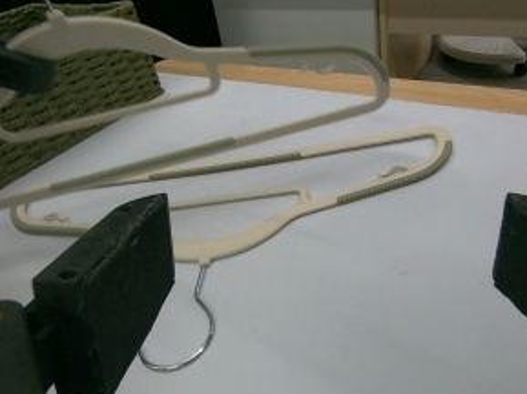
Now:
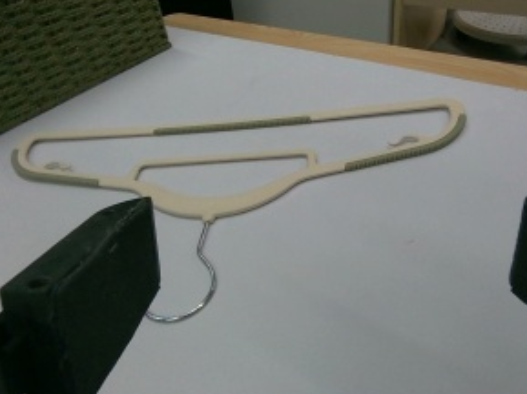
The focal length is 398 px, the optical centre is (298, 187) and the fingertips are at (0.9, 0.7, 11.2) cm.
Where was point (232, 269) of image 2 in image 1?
[230, 311]
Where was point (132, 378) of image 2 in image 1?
out of view
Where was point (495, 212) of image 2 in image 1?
[486, 237]
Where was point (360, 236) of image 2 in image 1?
[355, 269]
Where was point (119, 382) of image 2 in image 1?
out of view
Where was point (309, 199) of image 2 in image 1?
[303, 236]
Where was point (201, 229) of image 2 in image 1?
[198, 273]
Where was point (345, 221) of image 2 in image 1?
[340, 255]
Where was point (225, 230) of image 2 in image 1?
[221, 272]
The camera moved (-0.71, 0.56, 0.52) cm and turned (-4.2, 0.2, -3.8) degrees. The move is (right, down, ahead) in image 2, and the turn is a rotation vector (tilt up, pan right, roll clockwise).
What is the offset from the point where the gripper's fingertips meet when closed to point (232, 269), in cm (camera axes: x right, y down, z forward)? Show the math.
Match in image 1: (230, 311)
Lens distortion: small
Corrected for the turn = (230, 311) rotated by (4.2, -0.2, 3.8) degrees = (223, 275)
Disparity in x = 223 - 232 = -9 px, too small to triangulate
Depth by eye ~ 24.8 cm
Right of the camera = (x - centre x) * depth / focal length = (232 - 298) * 24.8 / 398 = -4.1 cm
Down from the camera = (y - centre y) * depth / focal length = (269 - 187) * 24.8 / 398 = 5.1 cm
From the fingertips = (right, down, depth) - fingertips = (-4.1, 5.1, 24.8) - (0.9, 0.7, 11.2) = (-5.0, 4.4, 13.6) cm
Would closing now pinch that exact spot? no
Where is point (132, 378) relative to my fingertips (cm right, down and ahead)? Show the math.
Match in image 1: out of view, so can't triangulate
Depth by eye ~ 20.2 cm
Right of the camera = (x - centre x) * depth / focal length = (132 - 298) * 20.2 / 398 = -8.4 cm
Down from the camera = (y - centre y) * depth / focal length = (378 - 187) * 20.2 / 398 = 9.7 cm
From the fingertips = (right, down, depth) - fingertips = (-8.4, 9.7, 20.2) - (0.9, 0.7, 11.2) = (-9.3, 9.0, 9.0) cm
Would closing now pinch that exact spot? no
